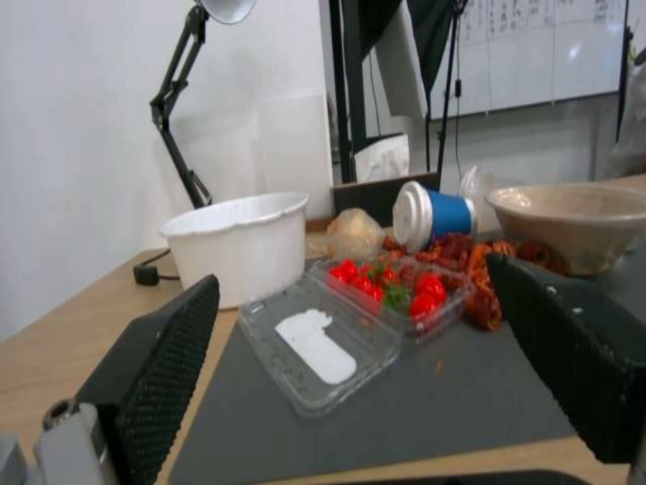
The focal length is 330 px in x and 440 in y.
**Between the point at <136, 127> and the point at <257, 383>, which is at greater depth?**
The point at <136, 127>.

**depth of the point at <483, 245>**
15.5 in.

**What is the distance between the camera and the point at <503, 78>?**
95.4 in.

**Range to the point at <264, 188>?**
31.0 in.

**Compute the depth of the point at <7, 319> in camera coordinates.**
33.2 in.

